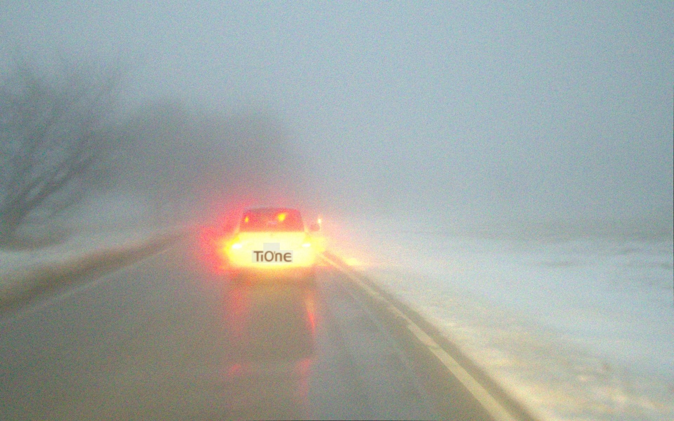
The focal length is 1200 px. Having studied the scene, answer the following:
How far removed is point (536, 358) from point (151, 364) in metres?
3.68

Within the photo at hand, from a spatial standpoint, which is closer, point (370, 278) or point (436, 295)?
point (436, 295)

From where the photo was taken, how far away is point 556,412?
8447 millimetres

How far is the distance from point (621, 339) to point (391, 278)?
30.1 ft

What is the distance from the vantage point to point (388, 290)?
19761 millimetres

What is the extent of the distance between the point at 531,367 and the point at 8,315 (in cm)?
870

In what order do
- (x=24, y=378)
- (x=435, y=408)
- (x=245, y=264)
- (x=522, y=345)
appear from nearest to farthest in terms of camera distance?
(x=435, y=408) < (x=24, y=378) < (x=522, y=345) < (x=245, y=264)

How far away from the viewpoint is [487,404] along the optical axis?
349 inches

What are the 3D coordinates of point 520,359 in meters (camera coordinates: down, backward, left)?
(1.39, -11.03, -1.70)

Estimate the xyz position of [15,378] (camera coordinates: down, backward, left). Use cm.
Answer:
(149, -1047, 278)

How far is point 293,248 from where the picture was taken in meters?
20.9

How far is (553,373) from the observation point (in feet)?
34.4

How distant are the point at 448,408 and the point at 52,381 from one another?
3388mm

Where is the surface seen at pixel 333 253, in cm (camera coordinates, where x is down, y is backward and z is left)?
(82, -2109, 3)

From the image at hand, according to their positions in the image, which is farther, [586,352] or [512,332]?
[512,332]

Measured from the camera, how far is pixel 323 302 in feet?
68.9

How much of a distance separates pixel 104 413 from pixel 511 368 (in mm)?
3813

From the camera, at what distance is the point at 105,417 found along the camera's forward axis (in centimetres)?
834

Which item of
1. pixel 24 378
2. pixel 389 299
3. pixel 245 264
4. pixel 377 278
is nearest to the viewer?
pixel 24 378

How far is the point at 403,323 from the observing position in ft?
47.5

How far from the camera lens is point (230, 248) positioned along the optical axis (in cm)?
2099

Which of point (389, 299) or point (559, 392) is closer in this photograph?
point (559, 392)

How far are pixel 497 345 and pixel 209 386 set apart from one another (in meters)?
3.98
